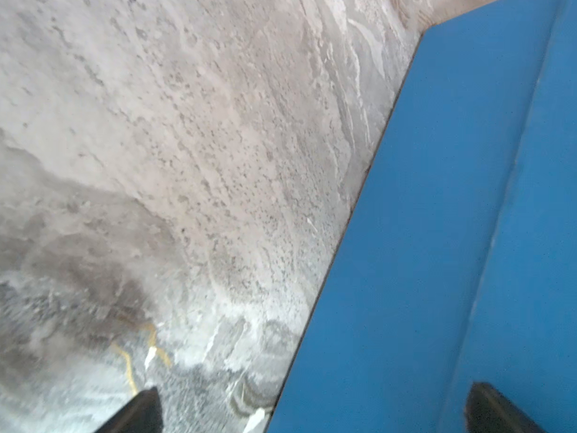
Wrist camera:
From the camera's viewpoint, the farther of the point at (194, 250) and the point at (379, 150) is the point at (379, 150).
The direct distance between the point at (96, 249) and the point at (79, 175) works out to 2.3 centimetres.
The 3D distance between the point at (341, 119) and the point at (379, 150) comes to 3.0 centimetres.
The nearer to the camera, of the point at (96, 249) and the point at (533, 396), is the point at (533, 396).
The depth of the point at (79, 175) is 10.8 centimetres.
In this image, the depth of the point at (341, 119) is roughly 16.8 centimetres.
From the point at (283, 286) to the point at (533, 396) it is 10.2 centimetres.
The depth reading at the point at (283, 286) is 15.5 centimetres.
